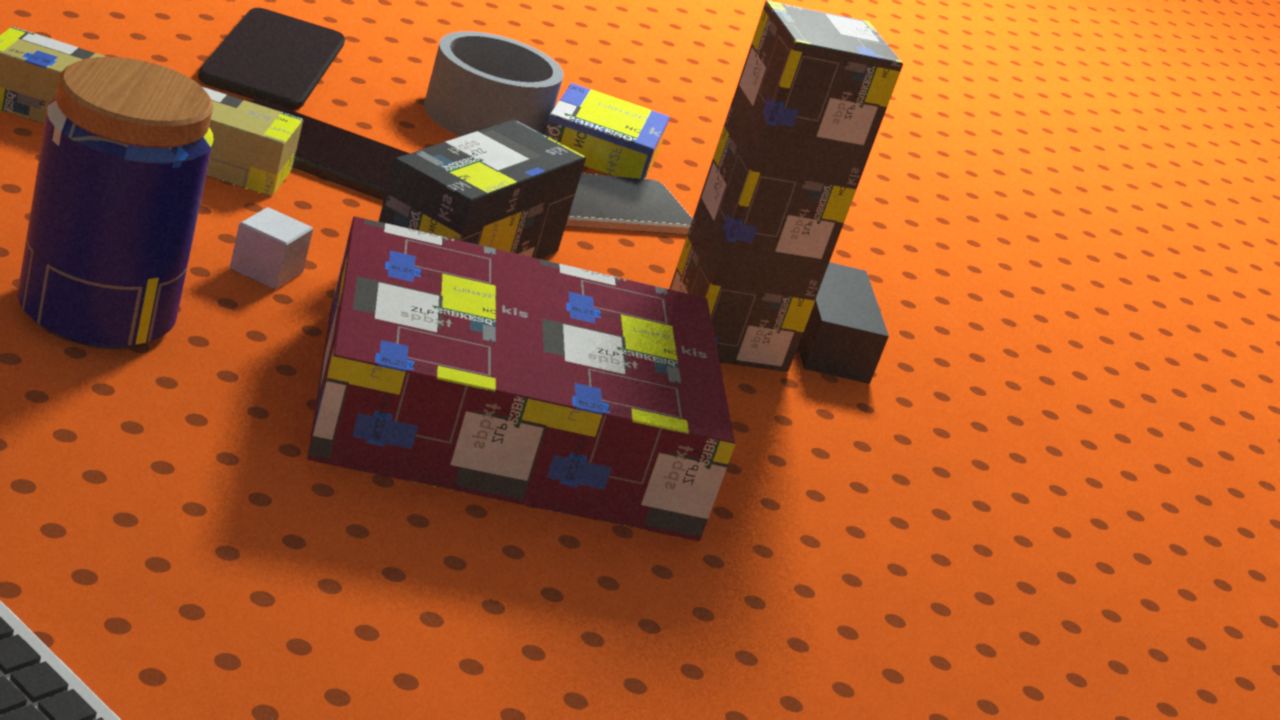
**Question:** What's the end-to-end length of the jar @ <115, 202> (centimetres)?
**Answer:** 15.0 cm.

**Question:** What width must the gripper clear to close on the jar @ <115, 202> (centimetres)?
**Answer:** 8.1 cm.

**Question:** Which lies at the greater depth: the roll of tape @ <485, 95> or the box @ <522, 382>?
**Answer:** The roll of tape.

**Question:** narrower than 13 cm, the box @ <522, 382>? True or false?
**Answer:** False.

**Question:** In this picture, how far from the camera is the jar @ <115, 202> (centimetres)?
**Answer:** 99.8 cm.

